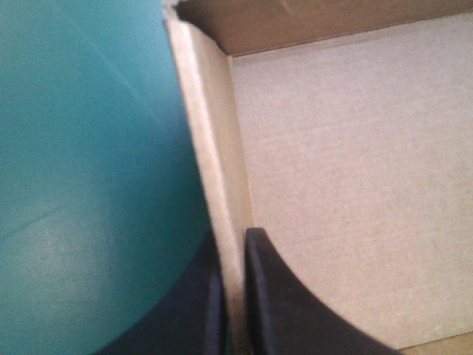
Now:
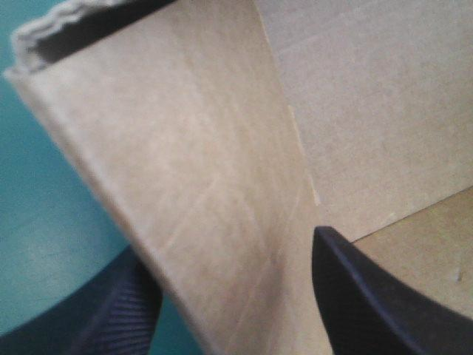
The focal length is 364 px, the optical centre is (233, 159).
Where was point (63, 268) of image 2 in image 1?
[62, 266]
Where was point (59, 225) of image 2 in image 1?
[62, 217]
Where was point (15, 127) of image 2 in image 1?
[19, 99]
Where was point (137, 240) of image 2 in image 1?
moved
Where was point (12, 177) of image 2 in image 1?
[12, 157]
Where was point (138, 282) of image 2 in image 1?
on the gripper
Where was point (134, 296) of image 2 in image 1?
on the gripper
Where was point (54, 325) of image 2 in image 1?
on the gripper
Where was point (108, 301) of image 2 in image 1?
on the gripper
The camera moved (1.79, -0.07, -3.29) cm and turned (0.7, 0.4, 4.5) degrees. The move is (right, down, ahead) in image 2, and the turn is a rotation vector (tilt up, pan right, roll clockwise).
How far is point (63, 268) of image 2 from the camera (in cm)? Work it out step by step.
Match in image 1: (62, 266)
Lens distortion: small
With the camera's turn undone = (62, 266) rotated by (-0.7, -0.4, -4.5) degrees = (67, 285)
Shift in y = 285 - 268 = 17 px
Pixels from centre = 285 - 159 = 126 px
Depth = (focal length * move down - pixels from centre * move ahead) / shift = (364 * (-0.07) - 126 * (-3.29)) / 17 = (-25.48 - (-414.54)) / 17 = 389.06 / 17 = 22.9 cm
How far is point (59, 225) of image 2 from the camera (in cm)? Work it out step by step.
Match in image 1: (62, 217)
Lens distortion: small
With the camera's turn undone = (62, 217) rotated by (-0.7, -0.4, -4.5) degrees = (64, 235)
Shift in y = 235 - 225 = 10 px
Pixels from centre = 235 - 159 = 76 px
Depth = (focal length * move down - pixels from centre * move ahead) / shift = (364 * (-0.07) - 76 * (-3.29)) / 10 = (-25.48 - (-250.04)) / 10 = 224.56 / 10 = 22.5 cm
